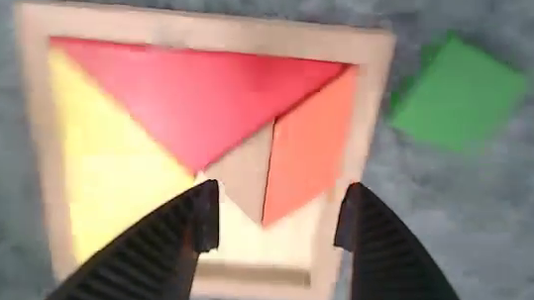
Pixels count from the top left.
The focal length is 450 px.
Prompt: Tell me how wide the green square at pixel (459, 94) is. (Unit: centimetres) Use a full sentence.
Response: A grasp on the green square at pixel (459, 94) requires a jaw opening of about 3.5 centimetres.

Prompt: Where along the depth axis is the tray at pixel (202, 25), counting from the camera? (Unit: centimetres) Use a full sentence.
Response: The camera is separated from the tray at pixel (202, 25) by 14.4 centimetres.

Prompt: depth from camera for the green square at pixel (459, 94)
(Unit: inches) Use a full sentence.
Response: The depth of the green square at pixel (459, 94) is 5.8 inches.

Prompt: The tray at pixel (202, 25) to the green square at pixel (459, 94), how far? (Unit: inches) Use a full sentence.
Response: The segment joining the tray at pixel (202, 25) and the green square at pixel (459, 94) has a length of 3.4 inches.

